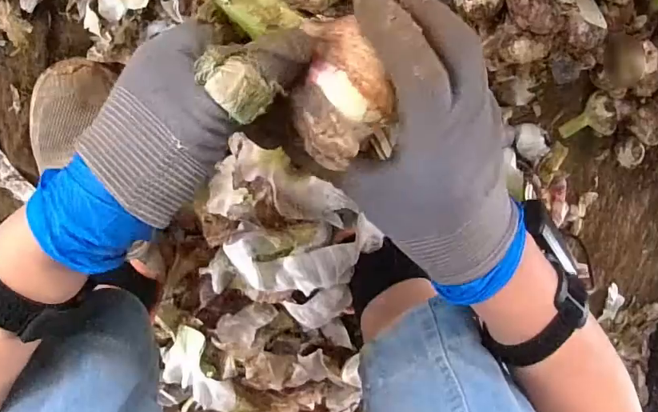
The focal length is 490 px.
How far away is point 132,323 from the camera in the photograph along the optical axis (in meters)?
0.27

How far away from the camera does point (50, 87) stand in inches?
12.40

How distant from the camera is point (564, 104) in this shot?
52.8 cm

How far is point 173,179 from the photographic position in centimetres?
18.6

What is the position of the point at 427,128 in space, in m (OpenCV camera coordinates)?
(0.040, -0.030, 0.191)

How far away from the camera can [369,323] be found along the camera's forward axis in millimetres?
373

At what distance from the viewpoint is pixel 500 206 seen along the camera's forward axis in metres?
0.23

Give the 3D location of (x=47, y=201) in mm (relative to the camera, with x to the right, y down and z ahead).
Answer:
(-116, 0, 179)

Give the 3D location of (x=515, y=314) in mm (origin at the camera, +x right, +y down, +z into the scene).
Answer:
(109, 62, 263)

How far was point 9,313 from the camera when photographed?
0.588 feet

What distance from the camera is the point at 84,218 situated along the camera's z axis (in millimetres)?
180

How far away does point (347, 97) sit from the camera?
0.20m
